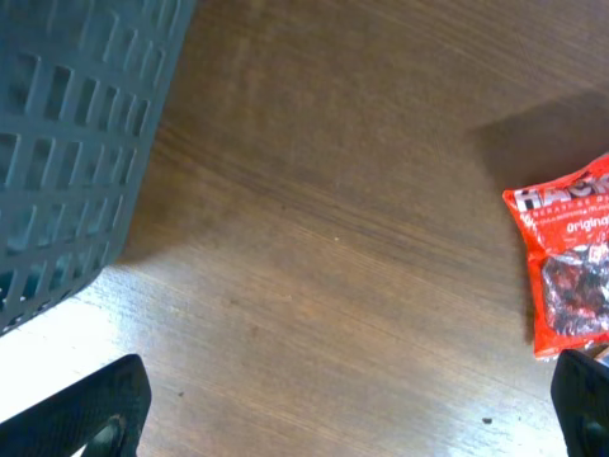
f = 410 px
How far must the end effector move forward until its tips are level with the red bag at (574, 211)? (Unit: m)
approximately 0.21 metres

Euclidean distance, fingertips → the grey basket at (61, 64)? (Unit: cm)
approximately 21 centimetres

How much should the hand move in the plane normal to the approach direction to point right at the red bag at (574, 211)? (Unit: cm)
16 centimetres right, 5 centimetres down

